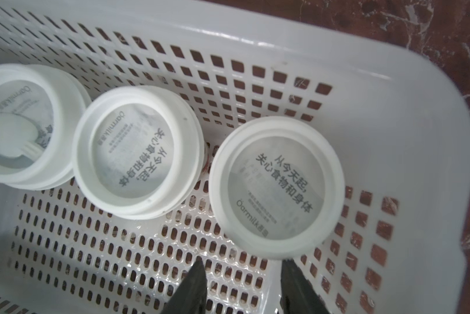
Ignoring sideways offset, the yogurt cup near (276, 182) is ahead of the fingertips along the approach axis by 0.03 metres.
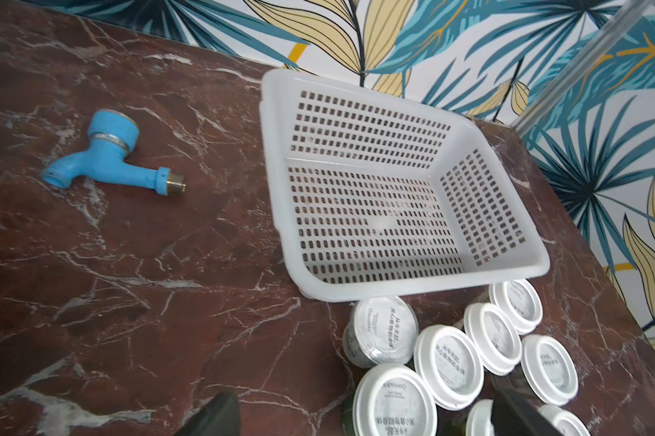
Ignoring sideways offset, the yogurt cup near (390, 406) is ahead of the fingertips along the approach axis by 0.09 metres.
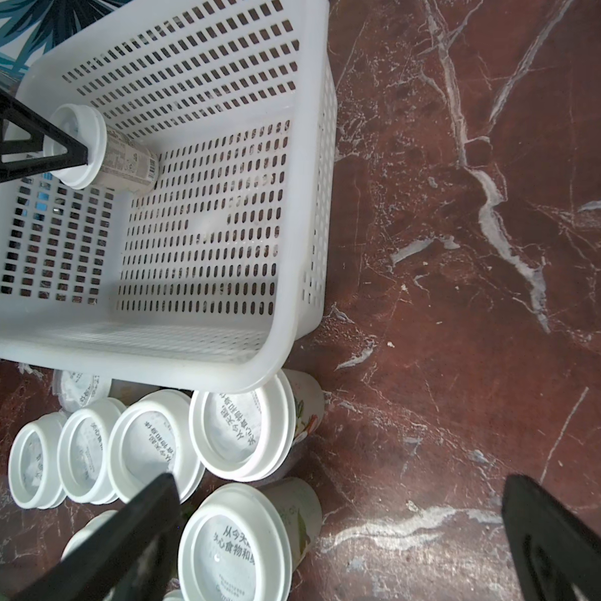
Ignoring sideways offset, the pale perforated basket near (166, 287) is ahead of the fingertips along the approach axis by 0.25 metres.
